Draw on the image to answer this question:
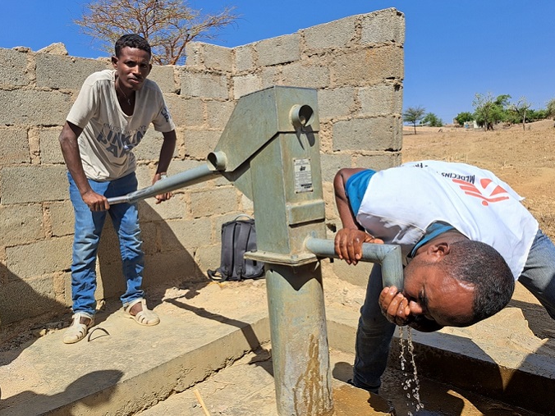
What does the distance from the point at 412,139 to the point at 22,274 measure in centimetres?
2637

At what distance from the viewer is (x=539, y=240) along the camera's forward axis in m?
1.96

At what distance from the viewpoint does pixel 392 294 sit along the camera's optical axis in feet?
4.84

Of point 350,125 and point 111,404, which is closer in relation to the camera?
point 111,404

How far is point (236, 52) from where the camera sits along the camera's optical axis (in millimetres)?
5122

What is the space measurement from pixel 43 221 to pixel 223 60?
2.45m

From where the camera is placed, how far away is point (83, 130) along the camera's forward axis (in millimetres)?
3148

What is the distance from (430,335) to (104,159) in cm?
247

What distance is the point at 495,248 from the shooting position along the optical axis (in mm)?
1713

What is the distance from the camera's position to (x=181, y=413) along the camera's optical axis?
105 inches

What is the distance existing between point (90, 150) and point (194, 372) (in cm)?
164

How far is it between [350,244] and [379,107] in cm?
291

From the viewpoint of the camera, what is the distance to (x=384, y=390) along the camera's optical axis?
2808mm

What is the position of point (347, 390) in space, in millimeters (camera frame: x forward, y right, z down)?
(2198, 323, 842)

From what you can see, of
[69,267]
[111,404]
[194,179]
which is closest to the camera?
[194,179]

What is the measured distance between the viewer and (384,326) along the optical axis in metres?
2.31

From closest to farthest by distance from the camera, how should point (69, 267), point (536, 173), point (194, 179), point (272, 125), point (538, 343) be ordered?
point (272, 125), point (194, 179), point (538, 343), point (69, 267), point (536, 173)

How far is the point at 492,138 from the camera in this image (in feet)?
67.5

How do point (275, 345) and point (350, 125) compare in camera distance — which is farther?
point (350, 125)

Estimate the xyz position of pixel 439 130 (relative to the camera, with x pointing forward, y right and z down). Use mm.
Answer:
(36685, 12475, -5937)

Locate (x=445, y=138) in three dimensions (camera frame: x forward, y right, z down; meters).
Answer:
(24.55, 8.65, -3.59)

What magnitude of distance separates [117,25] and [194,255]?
10724 mm
